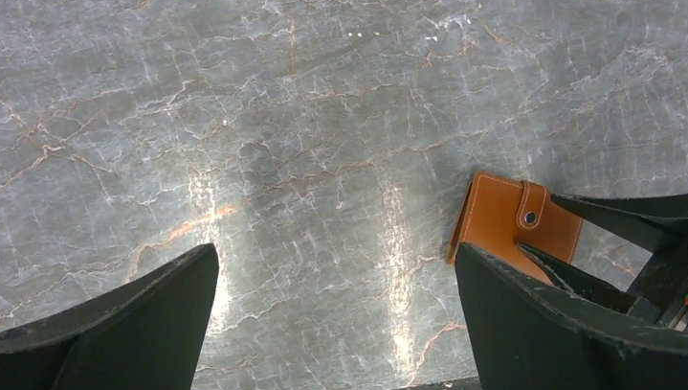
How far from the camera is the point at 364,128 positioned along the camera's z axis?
32.5 cm

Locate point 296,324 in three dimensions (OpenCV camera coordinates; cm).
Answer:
(-3.8, 10.3, 32.8)

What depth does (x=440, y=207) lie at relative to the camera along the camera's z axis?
13.41 inches

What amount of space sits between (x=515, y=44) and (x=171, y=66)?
269mm

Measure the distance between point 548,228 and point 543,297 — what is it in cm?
27.3

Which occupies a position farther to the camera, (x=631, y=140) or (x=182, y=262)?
(x=631, y=140)

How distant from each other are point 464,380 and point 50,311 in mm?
336

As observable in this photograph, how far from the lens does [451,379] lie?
35.5 centimetres

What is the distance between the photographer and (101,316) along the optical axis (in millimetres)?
83

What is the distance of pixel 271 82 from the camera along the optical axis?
0.310 m

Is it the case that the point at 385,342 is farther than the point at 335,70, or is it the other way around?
the point at 385,342

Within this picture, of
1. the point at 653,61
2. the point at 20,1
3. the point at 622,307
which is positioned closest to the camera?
the point at 622,307

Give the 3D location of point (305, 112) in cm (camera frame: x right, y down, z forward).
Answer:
(-2.9, -6.2, 31.6)

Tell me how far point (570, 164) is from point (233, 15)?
0.984ft

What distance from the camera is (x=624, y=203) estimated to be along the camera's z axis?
0.277m

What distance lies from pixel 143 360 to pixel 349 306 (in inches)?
9.97

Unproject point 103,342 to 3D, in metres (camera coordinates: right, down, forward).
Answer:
(-0.045, 0.028, 0.077)

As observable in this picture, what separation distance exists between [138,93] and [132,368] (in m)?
0.256

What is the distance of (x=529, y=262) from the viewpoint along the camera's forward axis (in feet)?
1.110

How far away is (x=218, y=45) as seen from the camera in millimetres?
302

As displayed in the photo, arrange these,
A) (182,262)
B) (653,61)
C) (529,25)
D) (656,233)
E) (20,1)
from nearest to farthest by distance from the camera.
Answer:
(182,262), (656,233), (20,1), (529,25), (653,61)

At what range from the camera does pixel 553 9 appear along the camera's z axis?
343 millimetres

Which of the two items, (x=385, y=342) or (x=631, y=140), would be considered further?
(x=631, y=140)
